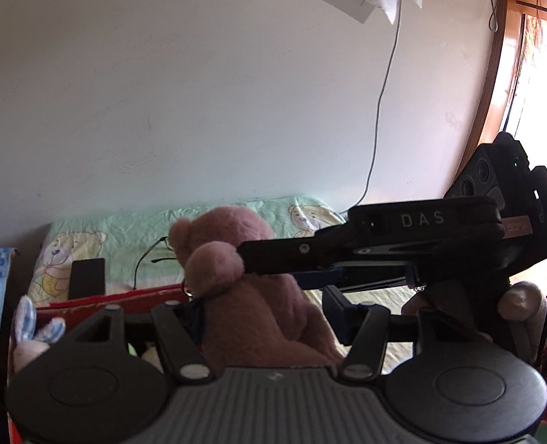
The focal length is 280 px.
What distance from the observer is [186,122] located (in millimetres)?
579

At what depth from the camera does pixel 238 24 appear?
0.49 m

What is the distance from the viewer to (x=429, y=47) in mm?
730

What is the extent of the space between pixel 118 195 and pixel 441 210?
66.1cm

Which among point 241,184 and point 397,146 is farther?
point 397,146

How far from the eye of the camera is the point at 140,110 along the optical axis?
0.52 metres

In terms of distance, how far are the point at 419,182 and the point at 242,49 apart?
93.6cm

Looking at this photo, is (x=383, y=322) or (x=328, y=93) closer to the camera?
(x=383, y=322)

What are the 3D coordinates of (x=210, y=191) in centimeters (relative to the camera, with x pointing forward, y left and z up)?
(70.1, 16.3, 7.9)

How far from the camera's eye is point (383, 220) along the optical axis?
9.9 centimetres

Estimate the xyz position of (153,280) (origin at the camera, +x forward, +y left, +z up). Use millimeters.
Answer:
(454, 214, -103)

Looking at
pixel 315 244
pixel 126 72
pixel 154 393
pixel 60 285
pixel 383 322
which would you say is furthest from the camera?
pixel 126 72

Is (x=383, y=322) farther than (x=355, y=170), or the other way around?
(x=355, y=170)

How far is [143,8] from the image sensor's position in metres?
0.39

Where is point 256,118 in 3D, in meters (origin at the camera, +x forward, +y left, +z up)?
(0.646, 0.043, 0.254)

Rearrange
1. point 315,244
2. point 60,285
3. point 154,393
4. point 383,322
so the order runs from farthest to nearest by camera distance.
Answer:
point 60,285
point 315,244
point 383,322
point 154,393

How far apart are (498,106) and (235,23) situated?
54.68 inches

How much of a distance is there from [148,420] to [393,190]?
1.14 m

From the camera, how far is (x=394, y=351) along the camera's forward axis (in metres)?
0.40

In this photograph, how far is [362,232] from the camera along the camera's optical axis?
0.10 meters

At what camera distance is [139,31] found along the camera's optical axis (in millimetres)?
417

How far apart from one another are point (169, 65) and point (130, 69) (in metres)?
0.09

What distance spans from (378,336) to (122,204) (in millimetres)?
666
